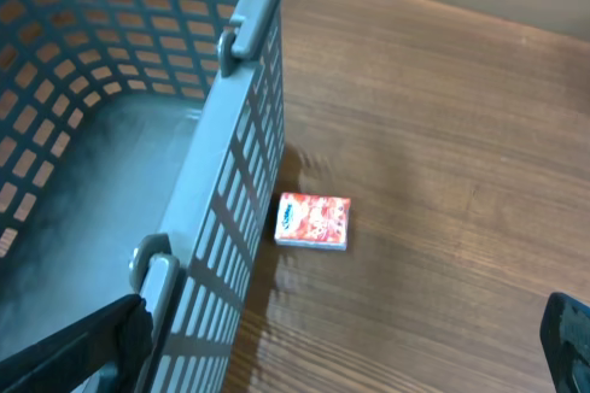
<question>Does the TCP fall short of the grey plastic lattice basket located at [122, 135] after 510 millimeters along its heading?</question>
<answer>no</answer>
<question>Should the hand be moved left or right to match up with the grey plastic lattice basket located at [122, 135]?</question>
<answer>left</answer>
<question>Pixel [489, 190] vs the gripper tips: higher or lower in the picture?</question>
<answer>higher</answer>
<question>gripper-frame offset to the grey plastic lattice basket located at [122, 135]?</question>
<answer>254 millimeters left / 79 millimeters down / 344 millimeters forward</answer>
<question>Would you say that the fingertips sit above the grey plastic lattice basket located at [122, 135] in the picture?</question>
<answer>no</answer>
